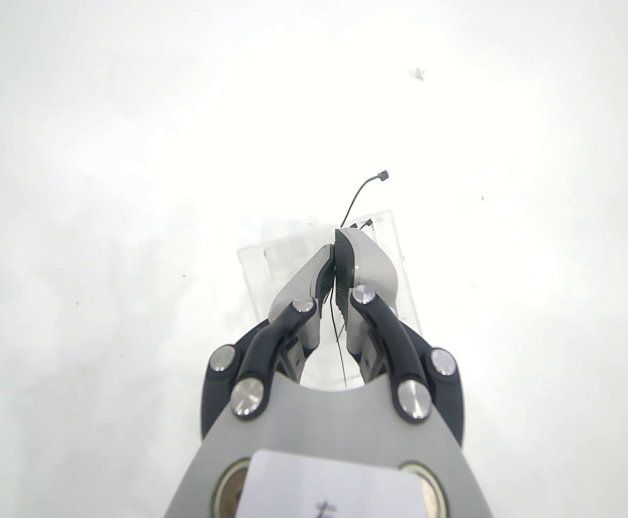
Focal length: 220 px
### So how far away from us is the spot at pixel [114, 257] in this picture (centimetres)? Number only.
16

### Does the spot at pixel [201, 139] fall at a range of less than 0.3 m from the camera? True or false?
True

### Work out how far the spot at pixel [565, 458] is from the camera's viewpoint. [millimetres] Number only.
183

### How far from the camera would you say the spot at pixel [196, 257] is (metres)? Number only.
0.16

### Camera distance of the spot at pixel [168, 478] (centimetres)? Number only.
17

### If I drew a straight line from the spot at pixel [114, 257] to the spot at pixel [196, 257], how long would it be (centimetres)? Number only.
6

